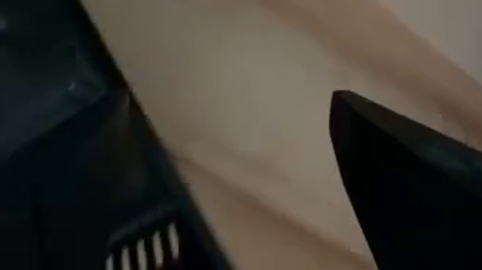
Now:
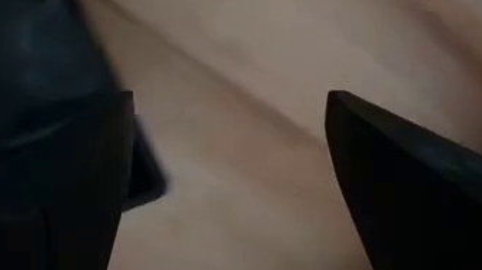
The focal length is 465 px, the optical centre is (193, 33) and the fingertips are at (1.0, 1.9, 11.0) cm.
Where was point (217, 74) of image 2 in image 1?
[244, 193]
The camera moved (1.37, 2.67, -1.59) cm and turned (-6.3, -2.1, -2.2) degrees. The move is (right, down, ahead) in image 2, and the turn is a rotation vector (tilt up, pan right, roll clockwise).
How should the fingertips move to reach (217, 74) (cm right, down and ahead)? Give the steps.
Same point in image 1: (244, 193)
Lens distortion: small
Without the rotation = (244, 193) rotated by (6.3, 2.1, 2.2) degrees = (254, 140)
Shift in y = 140 - 74 = 66 px
Pixels from centre = 140 - 33 = 107 px
Depth = (focal length * move down - pixels from centre * move ahead) / shift = (465 * 2.67 - 107 * (-1.59)) / 66 = (1241.55 - (-170.13)) / 66 = 1411.68 / 66 = 21.4 cm
Right of the camera = (x - centre x) * depth / focal length = (217 - 193) * 21.4 / 465 = 1.1 cm
Down from the camera = (y - centre y) * depth / focal length = (74 - 33) * 21.4 / 465 = 1.9 cm
From the fingertips = (right, down, depth) - fingertips = (1.1, 1.9, 21.4) - (1.0, 1.9, 11.0) = (0.1, 0.0, 10.4) cm
Between the fingers? no
